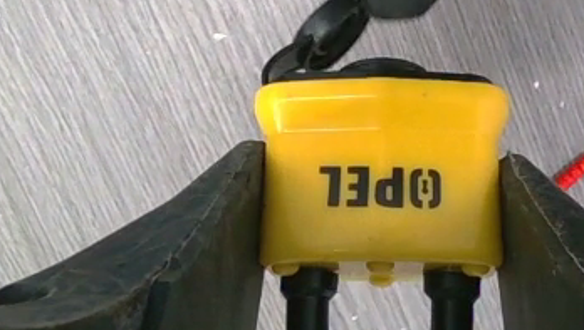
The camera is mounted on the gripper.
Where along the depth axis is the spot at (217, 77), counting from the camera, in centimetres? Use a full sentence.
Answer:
Seen from the camera, the spot at (217, 77) lies at a depth of 26.2cm.
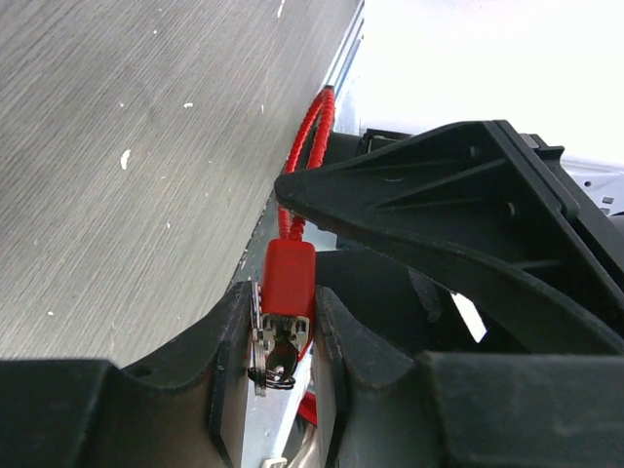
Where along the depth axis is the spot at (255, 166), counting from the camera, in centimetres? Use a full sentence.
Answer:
Seen from the camera, the spot at (255, 166) lies at a depth of 38.8cm.
